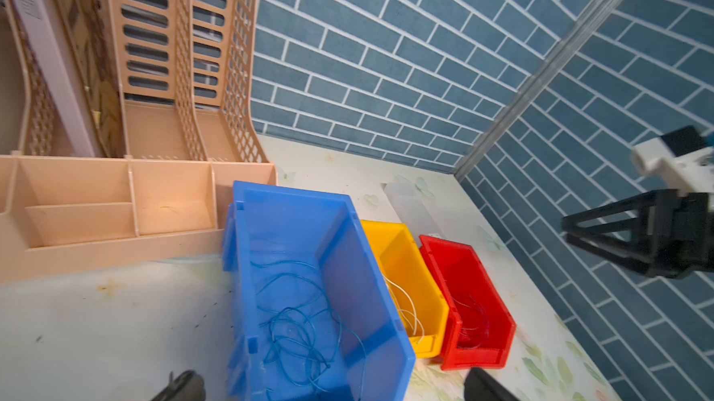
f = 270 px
Right now, the red plastic bin seen at <481, 324> is 42.0cm from the gripper tips.
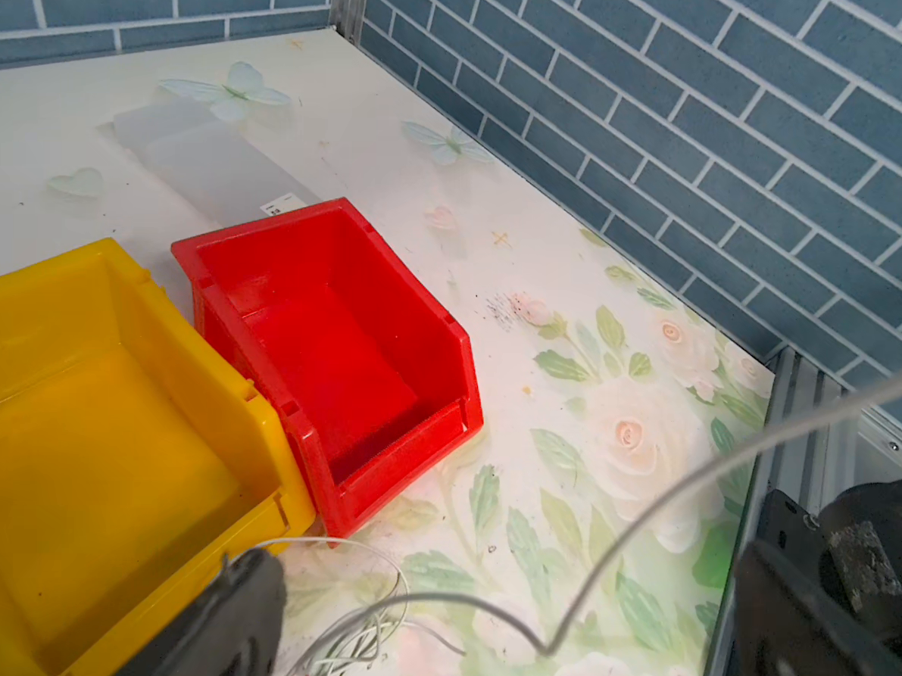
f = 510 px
Right now, the yellow plastic bin seen at <70, 457> is 29.5cm from the gripper tips.
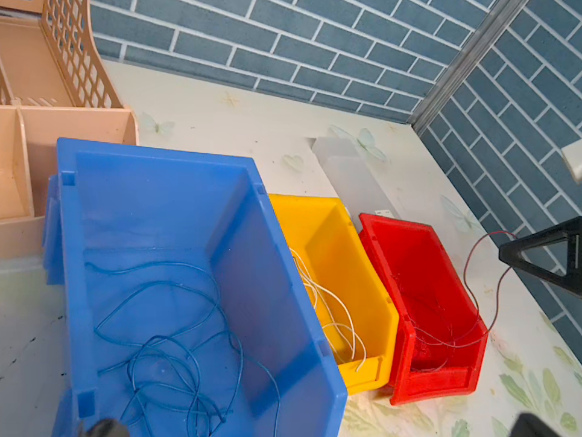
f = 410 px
Right now, the blue plastic bin seen at <142, 205> is 28.3cm from the gripper tips.
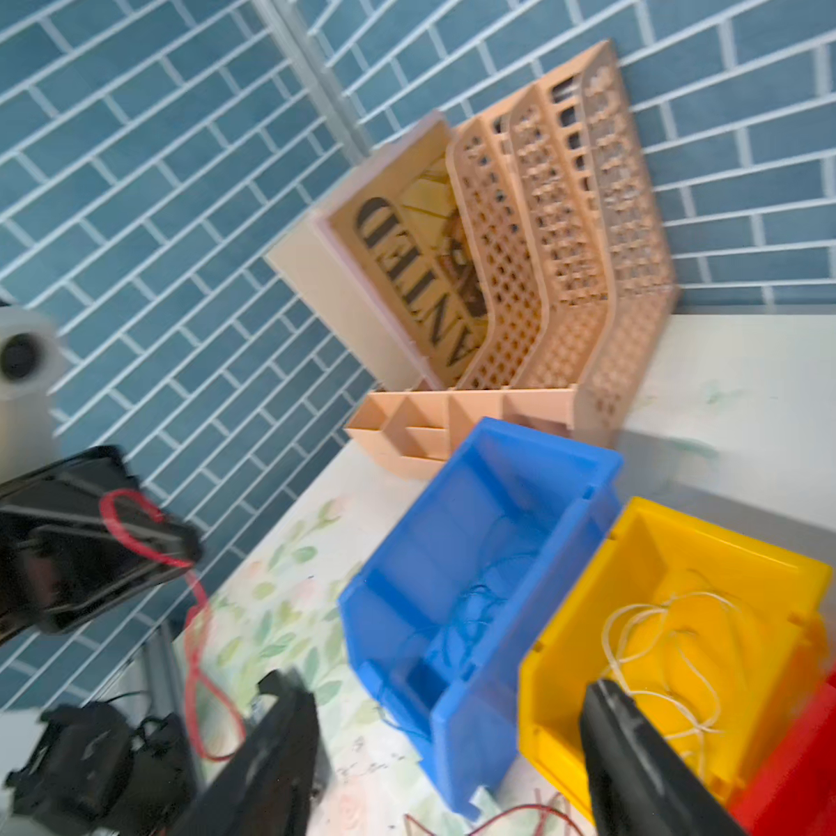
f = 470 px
Right now, the blue bin seen at <451, 602> is 37.7cm from the gripper tips.
